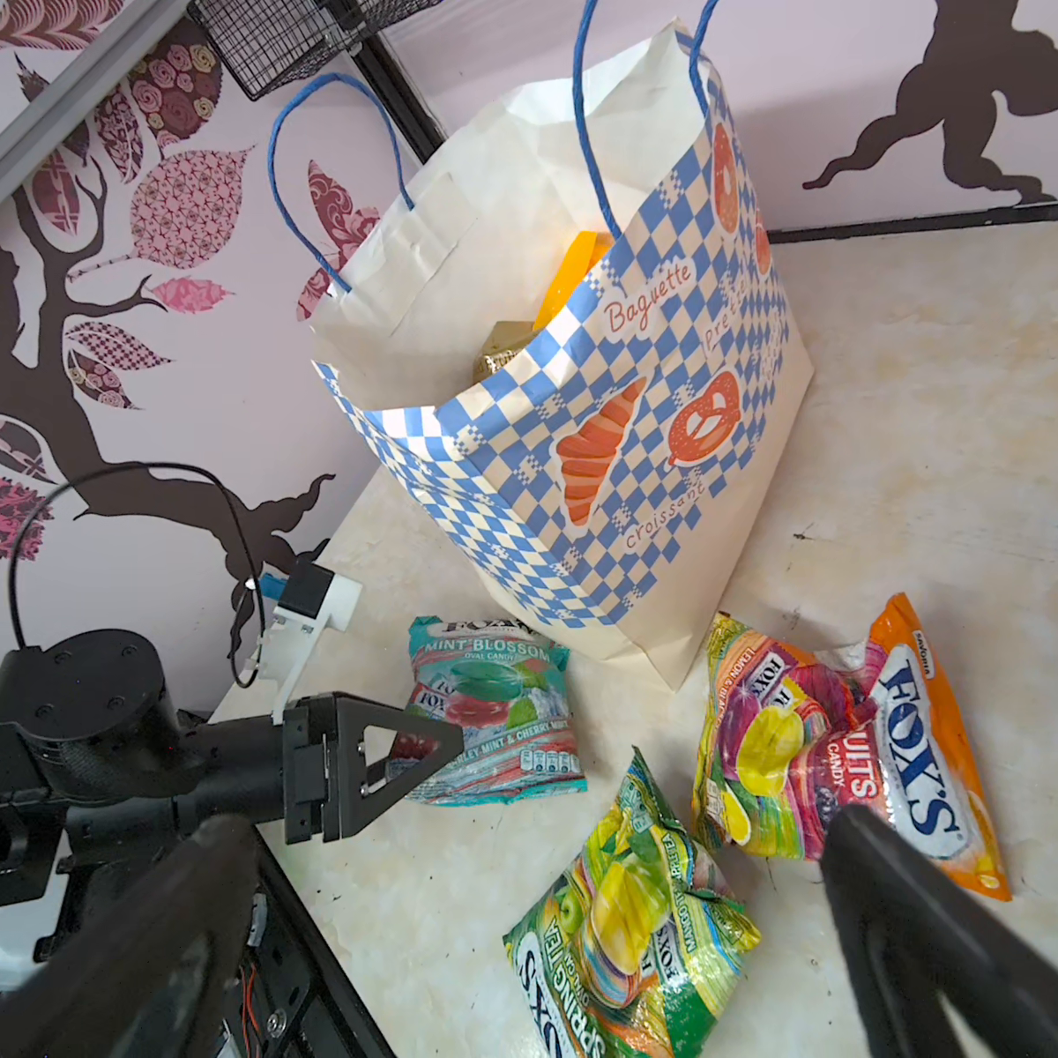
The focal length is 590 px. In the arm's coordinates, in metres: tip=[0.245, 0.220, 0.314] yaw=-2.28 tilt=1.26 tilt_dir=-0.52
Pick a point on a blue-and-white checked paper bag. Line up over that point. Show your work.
Blue-and-white checked paper bag: at (610, 567)
Where the gripper would land: (848, 1000)
Error right in the picture ~ -0.042 m
Error up in the picture ~ 0.168 m
Picture right, in the arm's axes = (cos(yaw), sin(yaw)) = (cos(-2.28), sin(-2.28)) = (-0.651, -0.759)
Picture up, in the arm's axes = (-sin(yaw), cos(yaw)) = (0.759, -0.651)
Move = error right * picture right + error up * picture up = -0.042 * (-0.651, -0.759) + 0.168 * (0.759, -0.651) = (0.155, -0.077) m
Goal = tip + move = (0.245, 0.220) + (0.155, -0.077) = (0.400, 0.143) m
Distance to move = sqrt(0.155**2 + (-0.077)**2) = 0.173 m
Already lined up (within 0.02 m)? 0.173 >= 0.02, so no
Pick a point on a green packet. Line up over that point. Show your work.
Green packet: at (634, 938)
Where the gripper would land: (848, 1000)
Error right in the picture ~ -0.092 m
Error up in the picture ~ 0.027 m
Picture right, in the arm's axes = (cos(yaw), sin(yaw)) = (cos(-2.28), sin(-2.28)) = (-0.651, -0.759)
Picture up, in the arm's axes = (-sin(yaw), cos(yaw)) = (0.759, -0.651)
Move = error right * picture right + error up * picture up = -0.092 * (-0.651, -0.759) + 0.027 * (0.759, -0.651) = (0.080, 0.052) m
Goal = tip + move = (0.245, 0.220) + (0.080, 0.052) = (0.325, 0.272) m
Distance to move = sqrt(0.080**2 + 0.052**2) = 0.095 m
Already lined up (within 0.02 m)? 0.095 >= 0.02, so no
